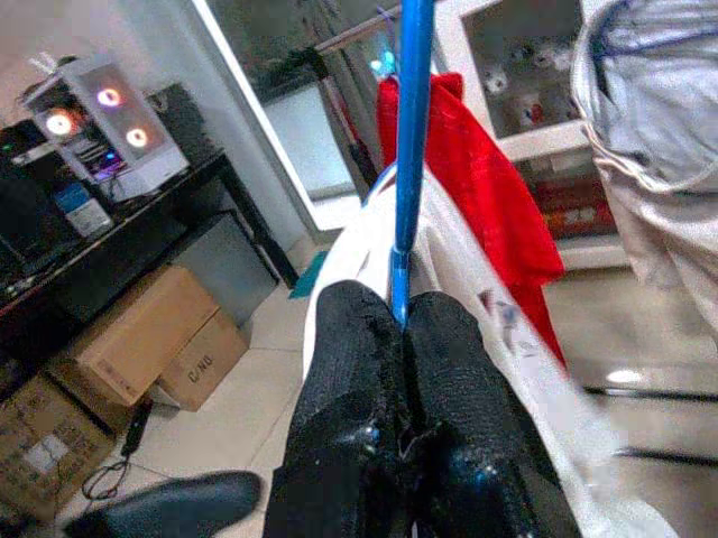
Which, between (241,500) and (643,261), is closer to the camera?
(241,500)

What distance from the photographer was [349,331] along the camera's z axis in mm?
73

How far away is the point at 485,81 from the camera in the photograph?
100.1 cm

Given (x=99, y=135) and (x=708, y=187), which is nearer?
(x=708, y=187)

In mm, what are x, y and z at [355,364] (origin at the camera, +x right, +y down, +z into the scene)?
(-1, 15, 67)

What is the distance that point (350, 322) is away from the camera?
0.076m

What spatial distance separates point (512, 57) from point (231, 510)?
3.439 ft

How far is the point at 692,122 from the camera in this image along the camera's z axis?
0.555m

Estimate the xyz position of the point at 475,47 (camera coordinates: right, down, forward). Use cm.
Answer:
(24.6, -45.9, 96.0)

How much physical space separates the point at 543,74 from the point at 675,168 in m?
0.485

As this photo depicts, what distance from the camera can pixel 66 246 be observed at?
1.154 meters

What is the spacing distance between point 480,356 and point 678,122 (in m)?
0.656

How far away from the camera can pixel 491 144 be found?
533mm

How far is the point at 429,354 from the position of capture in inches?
2.83

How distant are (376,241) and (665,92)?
0.625 m

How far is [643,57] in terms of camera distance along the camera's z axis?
1.836 ft

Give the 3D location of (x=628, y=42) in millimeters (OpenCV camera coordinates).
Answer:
(336, -277, 564)

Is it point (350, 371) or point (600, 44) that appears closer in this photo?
point (350, 371)

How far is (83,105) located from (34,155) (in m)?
0.208

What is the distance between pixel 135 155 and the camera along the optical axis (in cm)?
124.3

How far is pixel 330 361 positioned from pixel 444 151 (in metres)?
0.556

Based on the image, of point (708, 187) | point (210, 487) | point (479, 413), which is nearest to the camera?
point (479, 413)

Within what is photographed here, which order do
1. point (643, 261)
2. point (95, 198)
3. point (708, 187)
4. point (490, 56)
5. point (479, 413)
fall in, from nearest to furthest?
point (479, 413) → point (708, 187) → point (643, 261) → point (490, 56) → point (95, 198)
